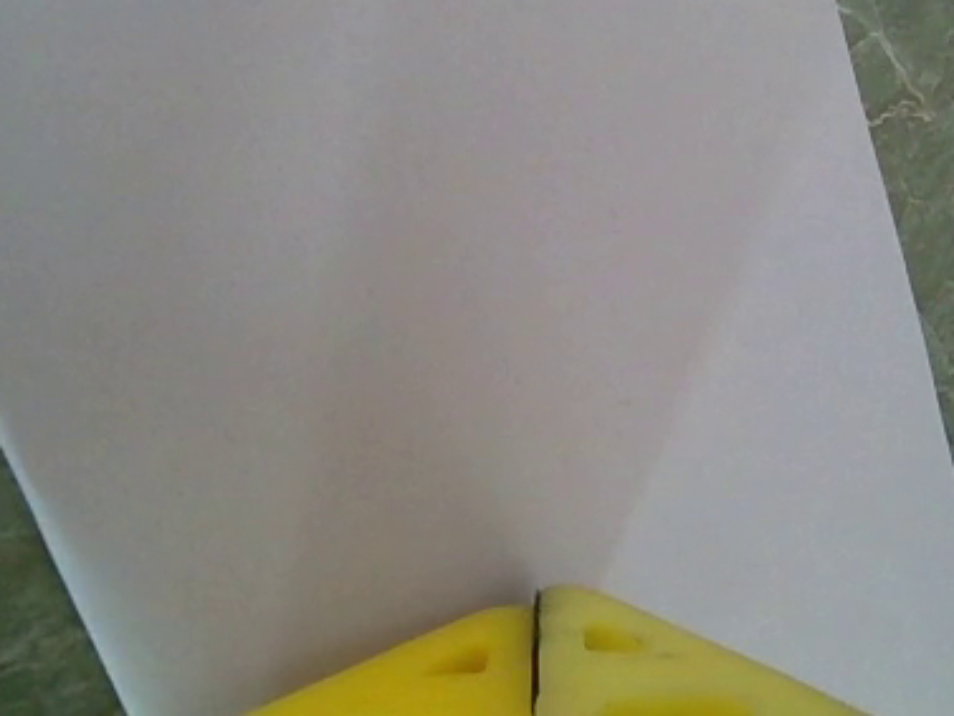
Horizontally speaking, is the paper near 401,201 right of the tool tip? Nope.
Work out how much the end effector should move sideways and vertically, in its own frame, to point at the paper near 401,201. Left 13 mm / up 41 mm.
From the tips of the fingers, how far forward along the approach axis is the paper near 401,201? Approx. 10 mm.
